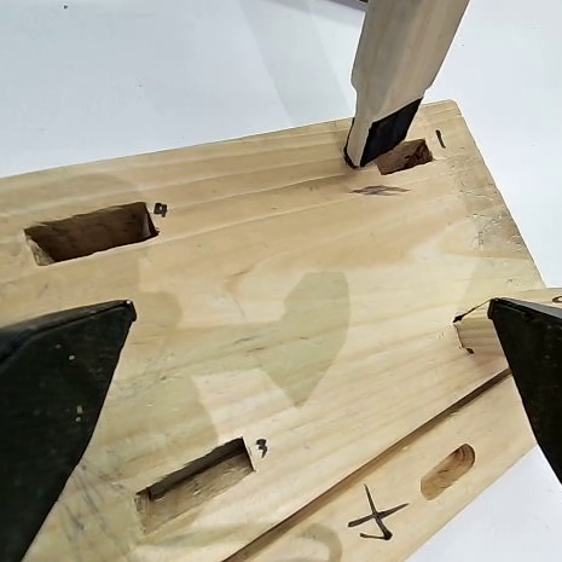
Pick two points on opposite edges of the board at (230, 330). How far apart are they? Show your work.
True size ≈ 14.3 cm
Endpoints: (199, 146), (265, 531)
Size in pixels = sqrt((265 - 199)^2 + (531 - 146)^2) = 391 px
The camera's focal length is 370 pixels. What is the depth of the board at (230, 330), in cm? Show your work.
Depth = focal length * true size / size in pixels = 370 * 14.3 / 391 = 13.5 cm
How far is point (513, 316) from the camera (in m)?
0.090
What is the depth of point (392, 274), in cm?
16.4
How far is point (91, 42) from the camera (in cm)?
19.7
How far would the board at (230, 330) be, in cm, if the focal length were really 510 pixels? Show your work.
Depth = focal length * true size / size in pixels = 510 * 14.3 / 391 = 18.7 cm
